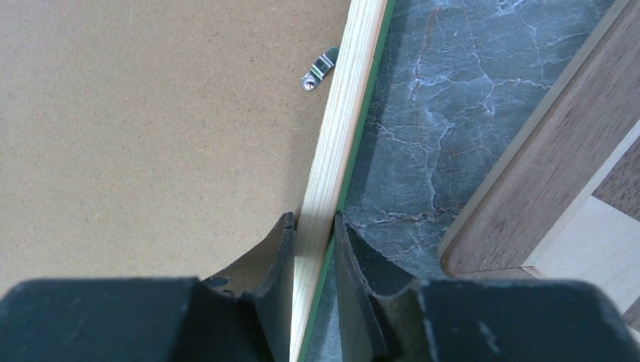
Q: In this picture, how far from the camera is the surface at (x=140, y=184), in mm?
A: 179 mm
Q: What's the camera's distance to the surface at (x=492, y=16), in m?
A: 0.14 m
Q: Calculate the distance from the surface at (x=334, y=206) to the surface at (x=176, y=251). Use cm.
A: 10 cm
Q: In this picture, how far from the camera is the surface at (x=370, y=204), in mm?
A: 156 mm
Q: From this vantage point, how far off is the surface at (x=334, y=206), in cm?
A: 13 cm
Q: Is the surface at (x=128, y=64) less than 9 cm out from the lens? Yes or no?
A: no
